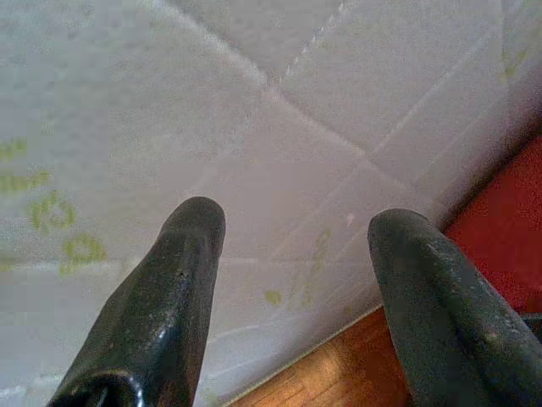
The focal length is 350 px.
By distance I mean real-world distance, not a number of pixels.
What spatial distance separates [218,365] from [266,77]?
364mm

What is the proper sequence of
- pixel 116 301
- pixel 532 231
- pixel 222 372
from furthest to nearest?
pixel 222 372 → pixel 532 231 → pixel 116 301

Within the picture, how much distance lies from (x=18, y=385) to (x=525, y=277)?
49.4 centimetres

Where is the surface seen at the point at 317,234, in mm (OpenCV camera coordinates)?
(35, 23, 259)

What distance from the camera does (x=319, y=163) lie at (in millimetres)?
190

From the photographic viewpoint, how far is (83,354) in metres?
0.056

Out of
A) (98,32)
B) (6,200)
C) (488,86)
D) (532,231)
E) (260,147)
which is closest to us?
(98,32)

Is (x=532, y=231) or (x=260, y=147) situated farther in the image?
(x=532, y=231)

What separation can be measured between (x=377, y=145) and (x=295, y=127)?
7.3 centimetres

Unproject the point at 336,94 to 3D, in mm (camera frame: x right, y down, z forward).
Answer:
(30, -51, 158)

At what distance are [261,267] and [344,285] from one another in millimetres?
214

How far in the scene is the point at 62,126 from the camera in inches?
4.17

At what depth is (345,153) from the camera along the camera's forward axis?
0.650 ft

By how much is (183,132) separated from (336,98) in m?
0.075

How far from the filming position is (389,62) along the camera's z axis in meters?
0.161

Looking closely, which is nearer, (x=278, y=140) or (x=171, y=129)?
(x=171, y=129)

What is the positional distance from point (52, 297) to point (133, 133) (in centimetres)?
9.5

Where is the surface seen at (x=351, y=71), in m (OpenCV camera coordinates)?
(0.036, -0.060, 0.153)

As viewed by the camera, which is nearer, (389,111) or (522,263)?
(389,111)

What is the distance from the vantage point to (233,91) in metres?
0.128

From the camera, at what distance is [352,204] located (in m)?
0.251

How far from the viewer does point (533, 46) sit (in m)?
0.223

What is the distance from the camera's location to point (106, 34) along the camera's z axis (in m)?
0.094
